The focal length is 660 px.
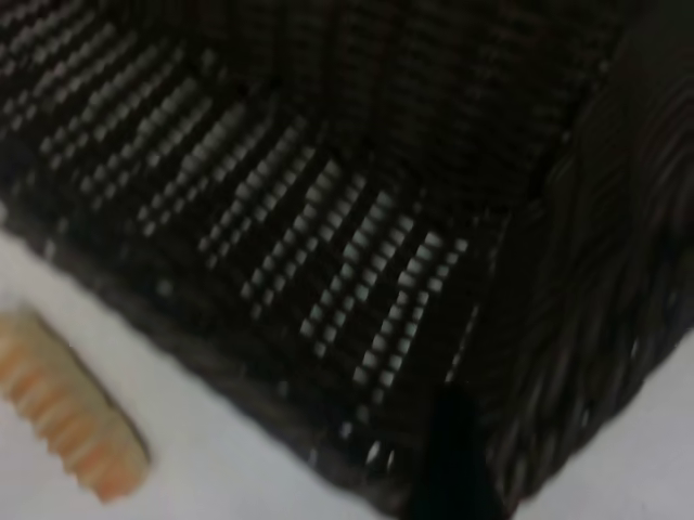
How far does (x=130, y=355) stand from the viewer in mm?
406

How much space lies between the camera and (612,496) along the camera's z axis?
0.825 ft

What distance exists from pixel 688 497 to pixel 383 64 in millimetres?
184

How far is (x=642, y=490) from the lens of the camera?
0.243 meters

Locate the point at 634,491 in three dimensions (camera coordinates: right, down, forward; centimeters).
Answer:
(10.8, 8.3, 24.5)

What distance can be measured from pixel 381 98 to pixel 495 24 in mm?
47

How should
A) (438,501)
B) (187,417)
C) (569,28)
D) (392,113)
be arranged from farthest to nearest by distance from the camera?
(187,417) → (392,113) → (569,28) → (438,501)

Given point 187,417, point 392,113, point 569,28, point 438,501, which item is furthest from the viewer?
point 187,417

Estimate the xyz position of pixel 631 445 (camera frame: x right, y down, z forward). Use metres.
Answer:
(0.103, 0.064, 0.237)

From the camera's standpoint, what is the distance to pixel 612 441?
0.240 metres

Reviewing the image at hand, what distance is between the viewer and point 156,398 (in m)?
0.413

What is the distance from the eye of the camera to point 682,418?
0.221 m

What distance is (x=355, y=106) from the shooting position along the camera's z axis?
23.2 cm

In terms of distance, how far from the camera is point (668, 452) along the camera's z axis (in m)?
0.229

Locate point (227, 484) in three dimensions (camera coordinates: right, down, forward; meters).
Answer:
(-0.071, 0.137, 0.413)

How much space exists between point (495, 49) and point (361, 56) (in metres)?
0.045

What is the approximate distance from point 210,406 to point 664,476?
24.0cm

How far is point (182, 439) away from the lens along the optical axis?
1.375 ft

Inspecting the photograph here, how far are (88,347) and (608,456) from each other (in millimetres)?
324

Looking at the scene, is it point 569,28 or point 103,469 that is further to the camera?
point 103,469

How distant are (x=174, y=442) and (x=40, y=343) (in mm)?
114

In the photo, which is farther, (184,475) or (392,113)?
(184,475)

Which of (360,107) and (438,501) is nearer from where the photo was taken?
(438,501)
